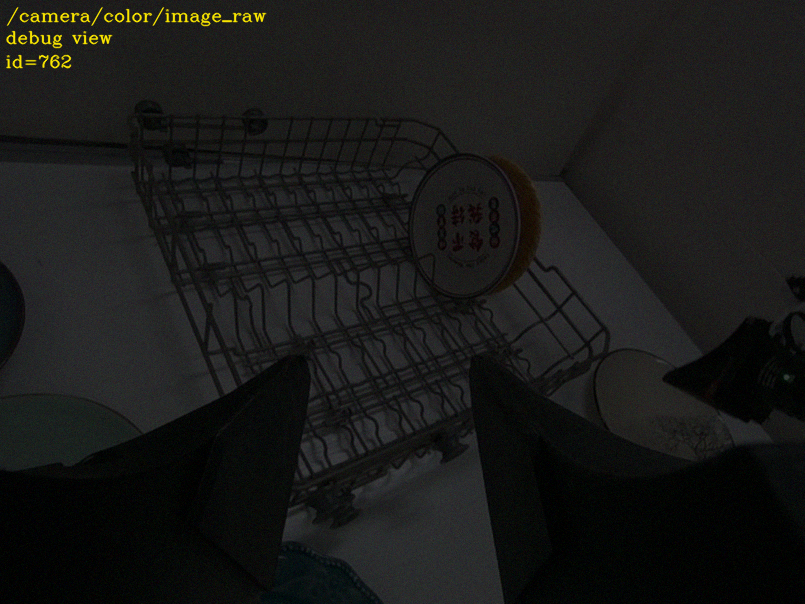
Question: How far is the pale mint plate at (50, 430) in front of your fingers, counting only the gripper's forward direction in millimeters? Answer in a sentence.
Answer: The fingertips would draw level with the pale mint plate at (50, 430) after a forward move of 87 millimeters.

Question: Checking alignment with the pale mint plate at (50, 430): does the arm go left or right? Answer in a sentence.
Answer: The pale mint plate at (50, 430) lies to the gripper's left.

